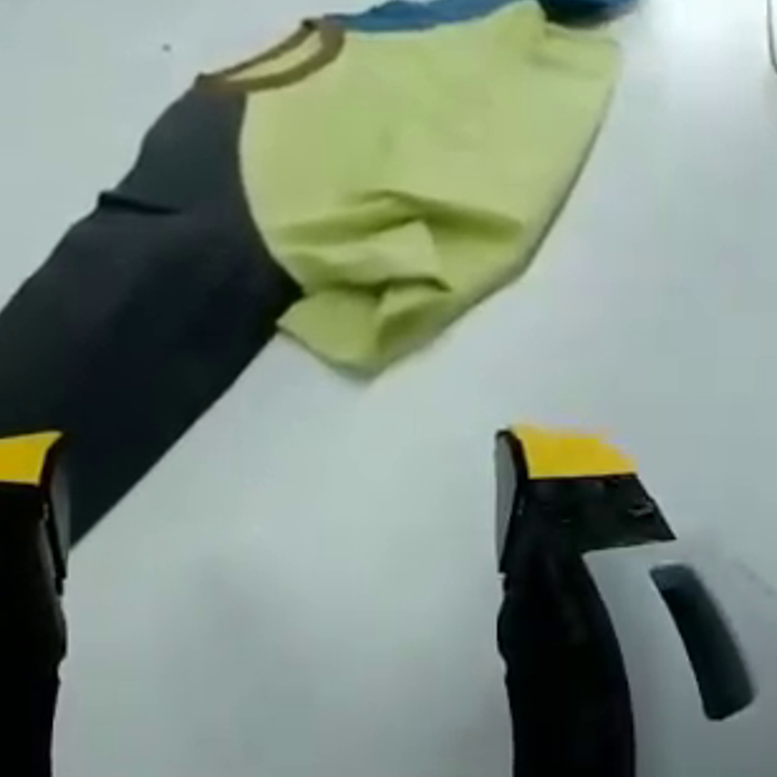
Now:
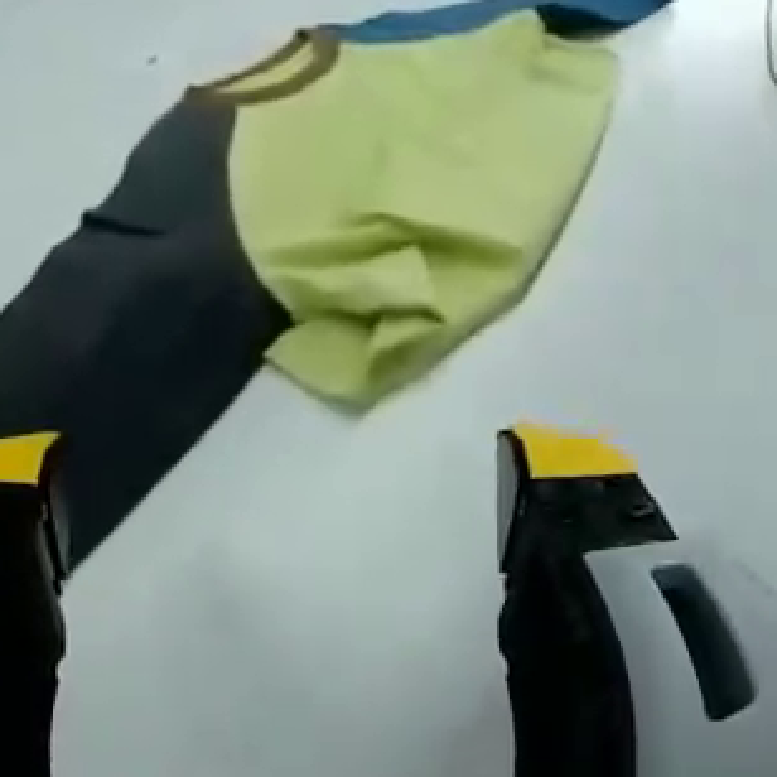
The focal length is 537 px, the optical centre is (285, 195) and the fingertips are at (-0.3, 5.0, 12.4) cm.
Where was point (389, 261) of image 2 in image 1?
[396, 235]
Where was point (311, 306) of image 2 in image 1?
[321, 279]
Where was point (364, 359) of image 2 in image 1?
[372, 327]
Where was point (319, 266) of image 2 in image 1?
[328, 242]
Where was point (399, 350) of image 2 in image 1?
[405, 317]
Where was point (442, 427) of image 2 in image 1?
[446, 395]
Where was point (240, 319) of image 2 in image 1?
[249, 301]
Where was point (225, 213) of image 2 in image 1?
[238, 193]
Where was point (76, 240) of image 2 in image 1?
[93, 221]
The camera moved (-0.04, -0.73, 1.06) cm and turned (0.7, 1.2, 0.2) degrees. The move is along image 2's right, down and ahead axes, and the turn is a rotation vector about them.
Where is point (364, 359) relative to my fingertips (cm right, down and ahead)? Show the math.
Match in image 1: (372, 327)
Lens distortion: too large to triangulate
Estimated depth: about 19.9 cm
Right of the camera: about 3.1 cm
Down from the camera: about 6.4 cm
Offset = (right, down, depth) - fingertips = (3.1, 6.4, 19.9) - (-0.3, 5.0, 12.4) = (3.4, 1.4, 7.5) cm
Is that point where the fingertips would close? no
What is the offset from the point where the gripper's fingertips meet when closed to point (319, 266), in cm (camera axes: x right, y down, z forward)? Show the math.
Match in image 1: (328, 242)
Lens distortion: small
Without the rotation = (328, 242) rotated by (-0.7, -1.2, -0.2) degrees = (317, 248)
Shift in y = 248 - 266 = -18 px
Pixels from centre = 248 - 195 = 53 px
Depth = (focal length * move down - pixels from centre * move ahead) / shift = (537 * (-0.73) - 53 * 1.06) / (-18) = (-392.01 - 56.18) / (-18) = -448.19 / (-18) = 24.9 cm
Right of the camera = (x - centre x) * depth / focal length = (319 - 285) * 24.9 / 537 = 1.6 cm
Down from the camera = (y - centre y) * depth / focal length = (266 - 195) * 24.9 / 537 = 3.3 cm
Offset = (right, down, depth) - fingertips = (1.6, 3.3, 24.9) - (-0.3, 5.0, 12.4) = (1.9, -1.7, 12.5) cm
Is that point where the fingertips would close? no
